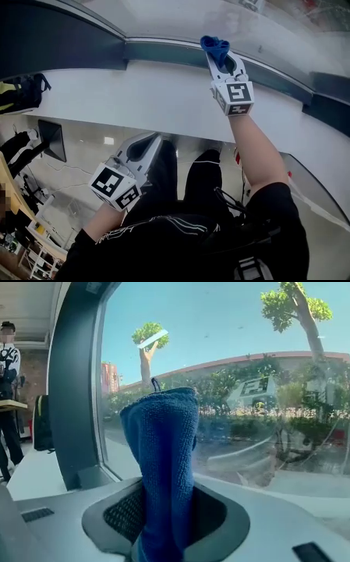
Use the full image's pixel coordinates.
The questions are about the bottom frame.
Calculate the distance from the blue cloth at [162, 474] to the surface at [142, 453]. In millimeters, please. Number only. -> 20
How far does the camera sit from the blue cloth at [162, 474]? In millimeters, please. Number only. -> 76
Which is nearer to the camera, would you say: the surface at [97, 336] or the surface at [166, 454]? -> surface at [166, 454]
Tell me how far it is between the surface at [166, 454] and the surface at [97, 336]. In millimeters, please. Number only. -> 414
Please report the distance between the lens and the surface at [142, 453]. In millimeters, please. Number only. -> 80
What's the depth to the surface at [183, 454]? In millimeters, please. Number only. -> 76
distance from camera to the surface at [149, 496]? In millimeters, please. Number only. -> 75
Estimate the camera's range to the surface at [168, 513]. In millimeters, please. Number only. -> 75
